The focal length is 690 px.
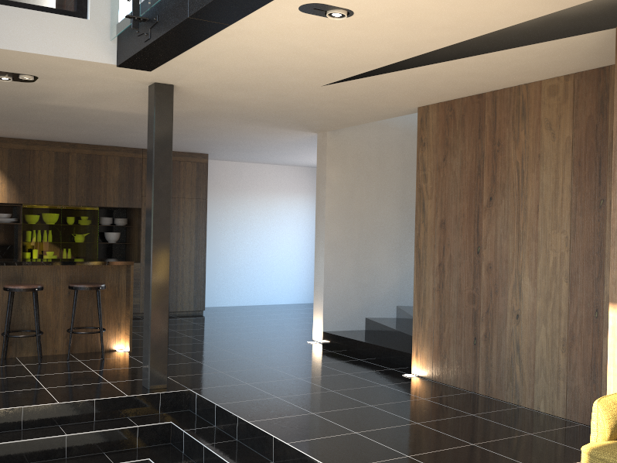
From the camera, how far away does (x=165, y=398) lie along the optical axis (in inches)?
232

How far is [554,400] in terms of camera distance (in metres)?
5.52

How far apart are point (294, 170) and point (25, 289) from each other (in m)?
7.30

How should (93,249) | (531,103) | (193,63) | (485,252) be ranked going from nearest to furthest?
(193,63) → (531,103) → (485,252) → (93,249)

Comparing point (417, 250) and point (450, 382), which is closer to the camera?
point (450, 382)

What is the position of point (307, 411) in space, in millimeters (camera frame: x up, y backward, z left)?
(-1418, -5403, 10)

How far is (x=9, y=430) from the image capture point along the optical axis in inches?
205

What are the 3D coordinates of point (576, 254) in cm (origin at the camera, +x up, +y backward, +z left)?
(-18, -539, -206)

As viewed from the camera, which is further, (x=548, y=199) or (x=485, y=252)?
(x=485, y=252)

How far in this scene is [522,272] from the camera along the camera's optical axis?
5.82m

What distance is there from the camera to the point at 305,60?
512 centimetres

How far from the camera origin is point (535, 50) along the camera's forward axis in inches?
189

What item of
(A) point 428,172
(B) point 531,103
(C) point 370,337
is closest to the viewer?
(B) point 531,103

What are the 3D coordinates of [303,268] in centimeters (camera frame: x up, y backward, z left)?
(-73, -1357, 10)

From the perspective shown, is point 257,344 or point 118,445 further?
point 257,344

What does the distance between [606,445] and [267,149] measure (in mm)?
8165

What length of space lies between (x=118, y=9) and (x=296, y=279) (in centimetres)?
884

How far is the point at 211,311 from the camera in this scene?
38.7ft

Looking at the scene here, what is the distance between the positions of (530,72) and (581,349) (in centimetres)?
217

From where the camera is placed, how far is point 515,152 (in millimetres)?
5909

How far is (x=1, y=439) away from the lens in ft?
16.4

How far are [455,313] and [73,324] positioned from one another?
13.6ft

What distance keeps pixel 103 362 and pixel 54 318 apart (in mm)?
846
